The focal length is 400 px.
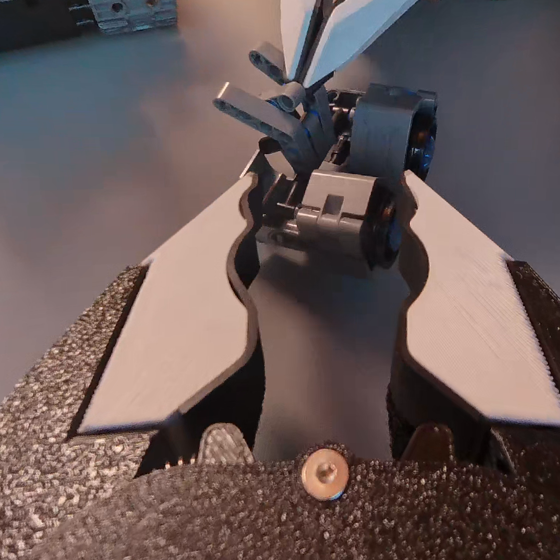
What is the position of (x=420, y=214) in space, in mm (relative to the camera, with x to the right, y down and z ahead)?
(40, -19, 105)

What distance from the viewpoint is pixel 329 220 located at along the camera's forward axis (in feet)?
0.441

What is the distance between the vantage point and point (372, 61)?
21.5 cm

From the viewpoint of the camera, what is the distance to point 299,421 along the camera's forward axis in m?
0.162

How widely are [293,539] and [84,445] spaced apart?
0.034 m

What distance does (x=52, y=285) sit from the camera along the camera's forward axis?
17.5cm

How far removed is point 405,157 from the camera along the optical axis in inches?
5.33

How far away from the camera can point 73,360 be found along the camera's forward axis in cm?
8.0

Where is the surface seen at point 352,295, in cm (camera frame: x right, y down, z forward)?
(3.4, 0.5, 17.6)

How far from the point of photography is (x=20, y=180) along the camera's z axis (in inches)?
7.39

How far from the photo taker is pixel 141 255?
0.179 meters

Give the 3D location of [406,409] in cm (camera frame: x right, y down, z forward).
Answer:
(2.6, 2.4, 8.0)

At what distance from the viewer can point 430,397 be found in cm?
7.1
